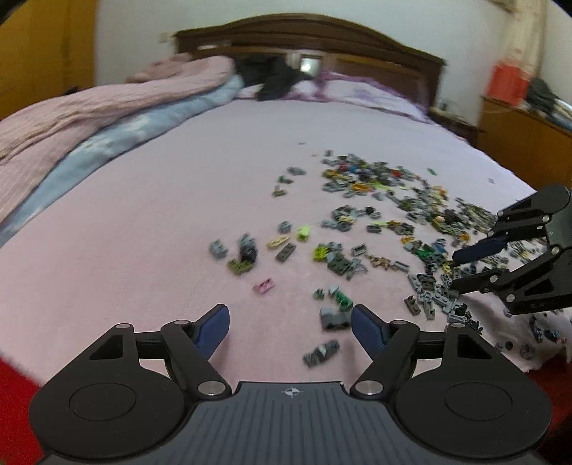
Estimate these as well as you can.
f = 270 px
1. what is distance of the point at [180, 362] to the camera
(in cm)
It's 6.8 centimetres away.
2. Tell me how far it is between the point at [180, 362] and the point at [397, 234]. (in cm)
Roughly 27.2 centimetres in a straight line.
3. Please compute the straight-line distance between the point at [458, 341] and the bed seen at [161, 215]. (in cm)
The distance is about 30.6 centimetres.
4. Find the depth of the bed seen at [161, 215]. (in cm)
About 28.6 centimetres.
